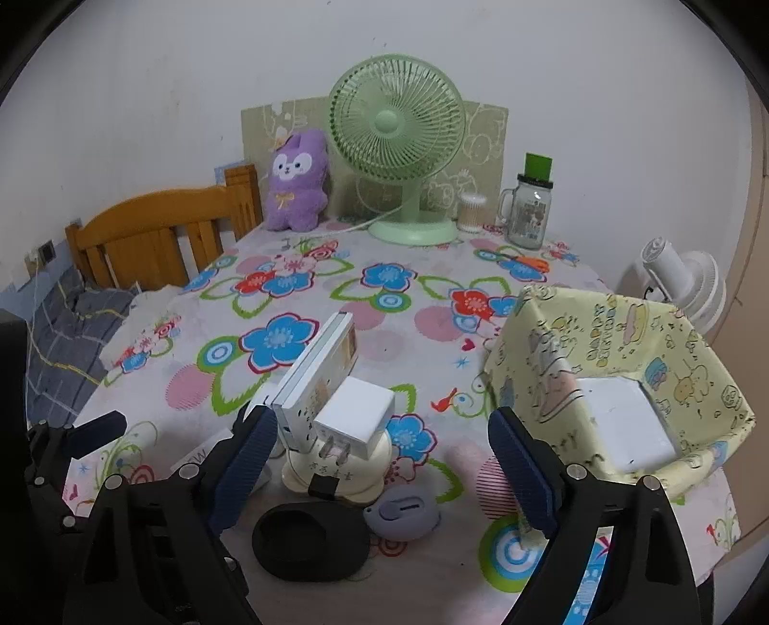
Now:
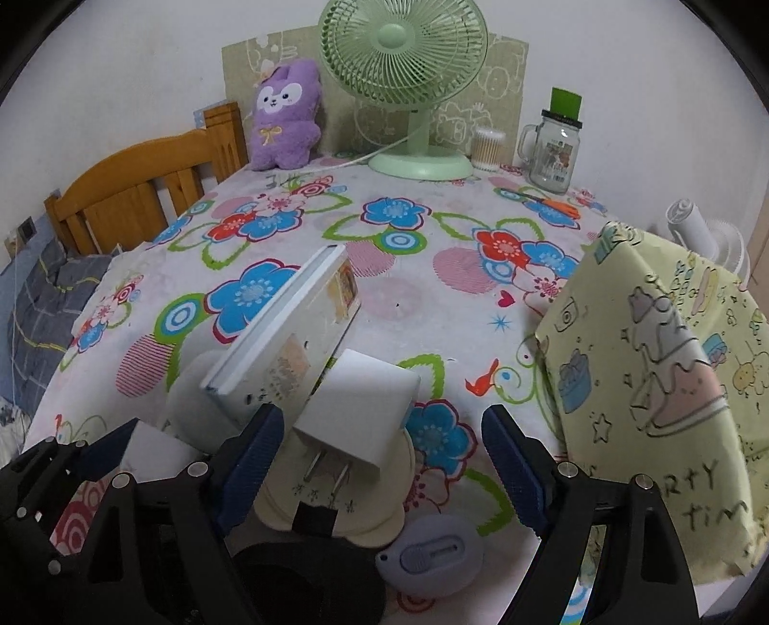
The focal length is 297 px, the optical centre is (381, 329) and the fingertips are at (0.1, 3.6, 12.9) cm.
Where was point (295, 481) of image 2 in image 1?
[312, 460]
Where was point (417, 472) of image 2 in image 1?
[394, 459]
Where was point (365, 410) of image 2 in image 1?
[359, 411]
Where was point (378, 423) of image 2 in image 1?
[367, 419]
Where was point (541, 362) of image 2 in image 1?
[491, 389]
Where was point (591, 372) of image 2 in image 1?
[514, 390]
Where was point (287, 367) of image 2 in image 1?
[318, 396]
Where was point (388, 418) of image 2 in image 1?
[374, 416]
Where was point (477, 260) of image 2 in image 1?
[450, 315]
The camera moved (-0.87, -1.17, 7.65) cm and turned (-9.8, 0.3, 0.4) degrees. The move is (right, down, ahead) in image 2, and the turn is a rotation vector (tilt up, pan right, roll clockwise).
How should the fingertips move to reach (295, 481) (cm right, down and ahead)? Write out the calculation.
Same point in image 1: (312, 460)
Lens distortion: significant, but it mostly cancels in the depth
With the camera's turn undone = (312, 460) rotated by (9.8, -0.3, -0.4) degrees = (315, 404)
Shift in y = 404 - 481 = -77 px
Pixels from centre = 404 - 329 = 75 px
Depth = (focal length * move down - pixels from centre * move ahead) / shift = (297 * (-1.17) - 75 * 7.65) / (-77) = (-347.49 - 573.75) / (-77) = -921.24 / (-77) = 12.0 cm
Right of the camera ≈ -4.0 cm
Down from the camera ≈ 7.0 cm
From the fingertips = (right, down, depth) - fingertips = (-4.0, 7.0, 12.0) - (0.1, 3.6, 12.9) = (-4.1, 3.4, -0.9) cm
Between the fingers? no
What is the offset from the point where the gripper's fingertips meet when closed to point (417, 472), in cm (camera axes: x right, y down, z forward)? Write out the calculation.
Same point in image 1: (394, 459)
Lens distortion: small
With the camera's turn undone = (394, 459) rotated by (9.8, -0.3, -0.4) degrees = (392, 402)
Shift in y = 402 - 472 = -70 px
Pixels from centre = 402 - 329 = 73 px
Depth = (focal length * move down - pixels from centre * move ahead) / shift = (297 * (-1.17) - 73 * 7.65) / (-70) = (-347.49 - 558.45) / (-70) = -905.94 / (-70) = 12.9 cm
Right of the camera ≈ 1.7 cm
Down from the camera ≈ 6.8 cm
From the fingertips = (right, down, depth) - fingertips = (1.7, 6.8, 12.9) - (0.1, 3.6, 12.9) = (1.6, 3.2, 0.0) cm
Between the fingers? no
